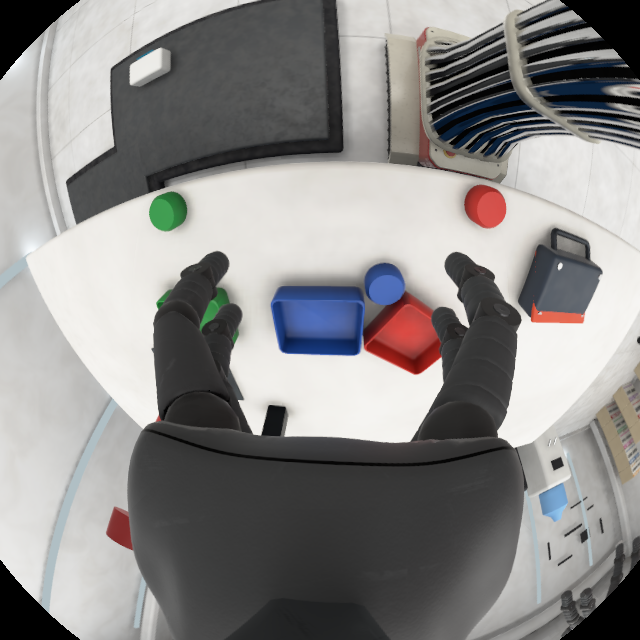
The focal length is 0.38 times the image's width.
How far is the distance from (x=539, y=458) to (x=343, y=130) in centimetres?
355.2

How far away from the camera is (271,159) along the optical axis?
80.2 cm

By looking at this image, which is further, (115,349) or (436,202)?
(115,349)

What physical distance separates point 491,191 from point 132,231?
0.453m

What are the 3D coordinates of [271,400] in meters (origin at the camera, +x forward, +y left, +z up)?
(0.471, 0.100, -0.166)

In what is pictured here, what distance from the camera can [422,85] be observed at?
15.99 inches

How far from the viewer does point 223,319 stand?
0.435ft

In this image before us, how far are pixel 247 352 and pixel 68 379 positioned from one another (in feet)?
6.428

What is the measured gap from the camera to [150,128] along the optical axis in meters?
0.609

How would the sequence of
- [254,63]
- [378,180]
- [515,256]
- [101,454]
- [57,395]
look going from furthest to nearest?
[101,454] → [57,395] → [254,63] → [515,256] → [378,180]

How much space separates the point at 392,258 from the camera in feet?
0.871

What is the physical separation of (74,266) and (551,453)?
154.72 inches

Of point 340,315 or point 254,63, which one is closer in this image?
point 340,315

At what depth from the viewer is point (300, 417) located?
50.6 cm

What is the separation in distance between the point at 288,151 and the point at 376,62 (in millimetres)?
523

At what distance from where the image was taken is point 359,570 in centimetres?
1.7

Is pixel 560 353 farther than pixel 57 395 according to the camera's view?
No

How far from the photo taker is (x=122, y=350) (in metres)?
0.434

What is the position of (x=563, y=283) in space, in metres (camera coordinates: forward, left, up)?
(0.202, -0.326, 0.049)

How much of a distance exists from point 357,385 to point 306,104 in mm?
888

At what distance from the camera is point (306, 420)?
0.512m

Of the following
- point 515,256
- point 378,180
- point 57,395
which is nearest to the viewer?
point 378,180

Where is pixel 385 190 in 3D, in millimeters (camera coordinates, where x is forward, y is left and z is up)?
(218, -68, 134)
